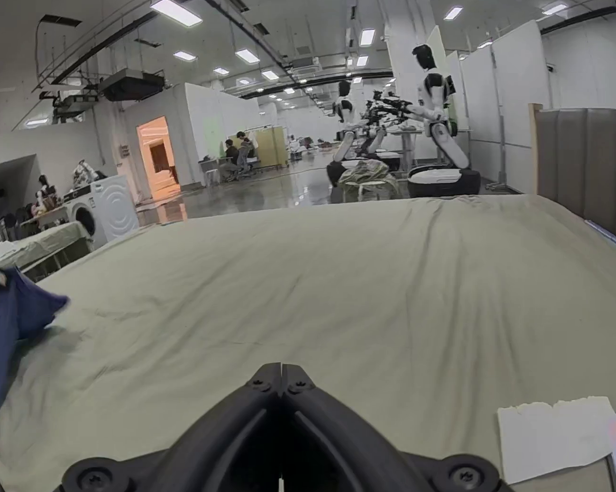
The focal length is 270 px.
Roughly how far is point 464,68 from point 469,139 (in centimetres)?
109.0

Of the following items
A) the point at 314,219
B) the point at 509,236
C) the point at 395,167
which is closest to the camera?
the point at 509,236

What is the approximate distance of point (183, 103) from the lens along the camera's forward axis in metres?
6.250

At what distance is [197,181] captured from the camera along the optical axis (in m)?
7.062

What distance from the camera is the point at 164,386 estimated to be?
273 mm

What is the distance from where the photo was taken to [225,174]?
7.051 meters

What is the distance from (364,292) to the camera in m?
0.436

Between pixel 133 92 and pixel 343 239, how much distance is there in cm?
775.7

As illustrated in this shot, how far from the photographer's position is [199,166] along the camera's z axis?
6904mm

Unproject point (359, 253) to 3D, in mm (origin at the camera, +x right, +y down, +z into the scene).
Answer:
(112, 15, 583)

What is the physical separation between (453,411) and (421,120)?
2.730 meters

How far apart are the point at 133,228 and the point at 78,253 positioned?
3.512 feet

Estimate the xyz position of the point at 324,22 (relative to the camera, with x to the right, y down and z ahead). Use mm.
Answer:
(710, -6857, 6480)

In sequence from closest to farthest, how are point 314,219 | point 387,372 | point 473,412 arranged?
point 473,412 < point 387,372 < point 314,219

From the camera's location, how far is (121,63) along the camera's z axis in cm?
552.1

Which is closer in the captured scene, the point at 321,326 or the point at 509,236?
the point at 321,326

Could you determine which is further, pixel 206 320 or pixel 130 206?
pixel 130 206

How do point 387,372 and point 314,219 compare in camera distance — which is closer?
point 387,372

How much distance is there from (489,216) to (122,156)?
28.287 ft

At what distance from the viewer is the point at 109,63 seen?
5.137 metres

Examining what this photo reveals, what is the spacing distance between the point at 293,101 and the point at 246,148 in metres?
2.183

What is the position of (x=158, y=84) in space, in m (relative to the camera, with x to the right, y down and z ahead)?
(-3.989, -4.569, 5.817)

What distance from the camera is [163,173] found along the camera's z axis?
722.3 cm
